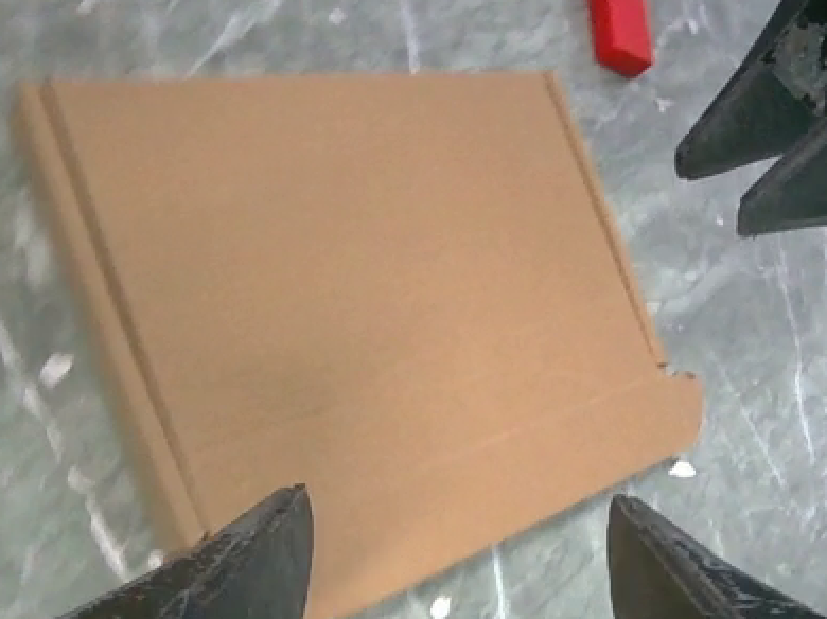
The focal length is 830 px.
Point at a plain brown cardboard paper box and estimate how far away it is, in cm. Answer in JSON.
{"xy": [357, 287], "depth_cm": 25.6}
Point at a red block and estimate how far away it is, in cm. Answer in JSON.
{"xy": [622, 34], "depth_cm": 40.1}
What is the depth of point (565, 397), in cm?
29.5
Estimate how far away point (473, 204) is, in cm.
29.3
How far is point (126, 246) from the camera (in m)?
0.218
